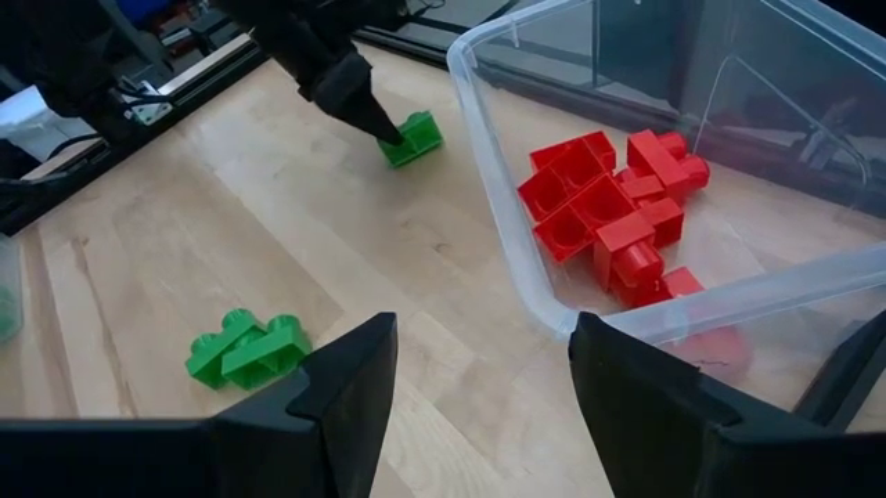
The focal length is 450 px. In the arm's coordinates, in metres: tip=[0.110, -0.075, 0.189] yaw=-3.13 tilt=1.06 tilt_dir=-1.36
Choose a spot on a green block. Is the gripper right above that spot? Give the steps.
Green block: pixel (420, 130)
Spot straight below the gripper: (575, 487)
Error right in the image ≈ -0.100 m
Error up in the image ≈ 0.341 m
Image right, in the arm's axes = (cos(yaw), sin(yaw)) = (cos(-3.13), sin(-3.13)) = (-1.000, -0.012)
Image up, in the arm's axes = (-sin(yaw), cos(yaw)) = (0.012, -1.000)
Move = error right × image right + error up × image up = -0.100 × (-1.000, -0.012) + 0.341 × (0.012, -1.000) = (0.104, -0.340) m
Goal = tip + move = (0.110, -0.075) + (0.104, -0.340) = (0.214, -0.415) m
Distance to move = √(0.104² + (-0.340)²) = 0.356 m
Lined up (within 0.02 m)? 0.356 ≥ 0.02, so no
